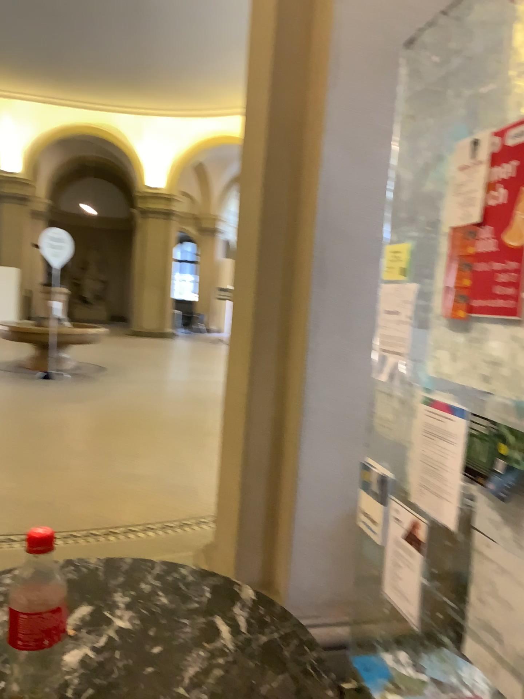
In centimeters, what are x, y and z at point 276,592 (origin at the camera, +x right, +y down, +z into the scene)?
(6, 107, 248)

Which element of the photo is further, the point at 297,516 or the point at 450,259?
the point at 297,516

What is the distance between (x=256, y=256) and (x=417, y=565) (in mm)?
1454

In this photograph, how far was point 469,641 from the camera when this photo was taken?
1.33 m

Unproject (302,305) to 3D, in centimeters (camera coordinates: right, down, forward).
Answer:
(18, -15, 243)

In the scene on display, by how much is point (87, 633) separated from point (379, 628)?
77.6 inches

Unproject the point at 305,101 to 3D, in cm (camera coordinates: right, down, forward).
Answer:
(19, -102, 246)

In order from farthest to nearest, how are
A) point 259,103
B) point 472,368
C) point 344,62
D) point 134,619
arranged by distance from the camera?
point 259,103
point 344,62
point 472,368
point 134,619

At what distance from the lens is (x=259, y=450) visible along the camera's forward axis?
2576 mm

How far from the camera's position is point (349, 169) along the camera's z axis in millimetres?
2363

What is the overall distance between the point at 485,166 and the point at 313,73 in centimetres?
136

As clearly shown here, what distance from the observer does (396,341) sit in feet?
5.72

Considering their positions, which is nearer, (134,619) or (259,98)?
(134,619)

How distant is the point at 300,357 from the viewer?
7.95 feet

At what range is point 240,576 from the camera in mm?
2650

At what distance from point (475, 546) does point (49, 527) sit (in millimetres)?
3181

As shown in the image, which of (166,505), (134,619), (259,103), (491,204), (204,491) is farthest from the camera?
(204,491)

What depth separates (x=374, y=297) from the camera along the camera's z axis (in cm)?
243

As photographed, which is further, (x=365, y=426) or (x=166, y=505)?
(x=166, y=505)

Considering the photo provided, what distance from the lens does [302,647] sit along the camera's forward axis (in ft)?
2.69

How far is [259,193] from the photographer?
253cm

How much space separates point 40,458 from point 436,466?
4133 millimetres

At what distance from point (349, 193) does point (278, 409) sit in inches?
37.9
